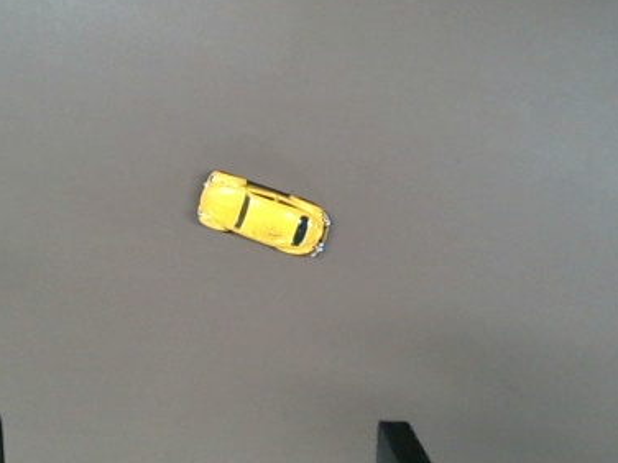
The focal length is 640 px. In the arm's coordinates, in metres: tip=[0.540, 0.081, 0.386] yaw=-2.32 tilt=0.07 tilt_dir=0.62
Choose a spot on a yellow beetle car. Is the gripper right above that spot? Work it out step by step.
Yellow beetle car: pixel (257, 212)
Going straight down, the gripper lands at: (250, 232)
Offset right in the picture ≈ 0.006 m
Offset up in the picture ≈ 0.017 m
Picture right, in the arm's axes = (cos(yaw), sin(yaw)) = (cos(-2.32), sin(-2.32)) = (-0.681, -0.732)
Picture up, in the arm's axes = (-sin(yaw), cos(yaw)) = (0.732, -0.681)
Move = offset right · picture right + offset up · picture up = 0.006 · (-0.681, -0.732) + 0.017 · (0.732, -0.681) = (0.008, -0.016) m
New position = tip + move = (0.540, 0.081) + (0.008, -0.016) = (0.548, 0.065) m
Distance to move = √(0.008² + (-0.016)²) = 0.018 m
Lined up (within 0.02 m)? 0.018 < 0.02, so yes
